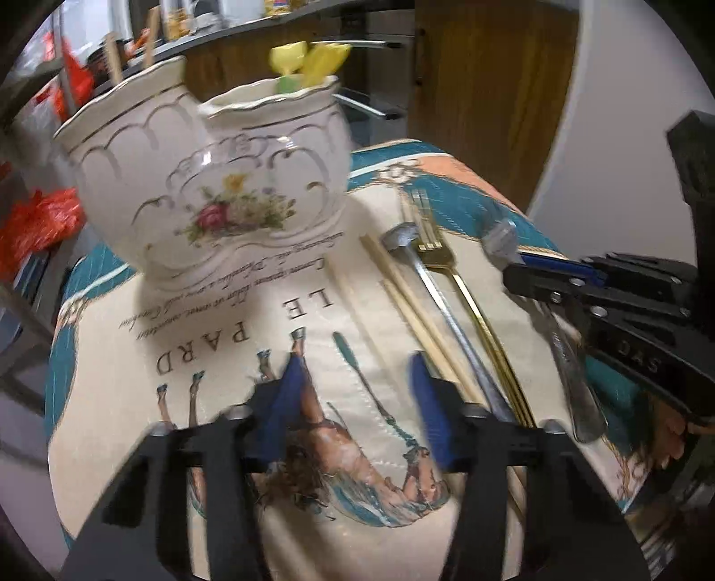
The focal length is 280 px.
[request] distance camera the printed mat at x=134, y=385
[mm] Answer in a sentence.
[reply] The printed mat at x=134, y=385 lies at roughly 115 mm from the camera.
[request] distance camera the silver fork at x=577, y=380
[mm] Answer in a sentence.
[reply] The silver fork at x=577, y=380 lies at roughly 110 mm from the camera.
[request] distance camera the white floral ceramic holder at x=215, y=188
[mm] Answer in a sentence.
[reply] The white floral ceramic holder at x=215, y=188 lies at roughly 120 mm from the camera.
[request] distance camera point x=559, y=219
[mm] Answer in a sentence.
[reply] Point x=559, y=219 lies at roughly 266 mm from the camera.
